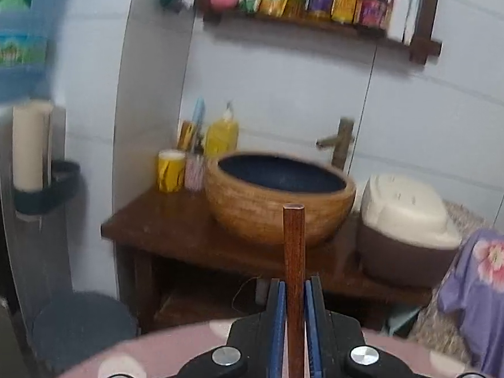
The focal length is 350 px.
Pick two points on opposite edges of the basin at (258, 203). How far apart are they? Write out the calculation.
Real span ≈ 34.2 cm
Opposite edges: (205, 189), (350, 210)
Span in the image = sqrt((350 - 205)^2 + (210 - 189)^2) = 147 px
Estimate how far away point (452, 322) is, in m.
0.739
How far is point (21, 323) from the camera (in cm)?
64.4
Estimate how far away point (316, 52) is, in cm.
103.0
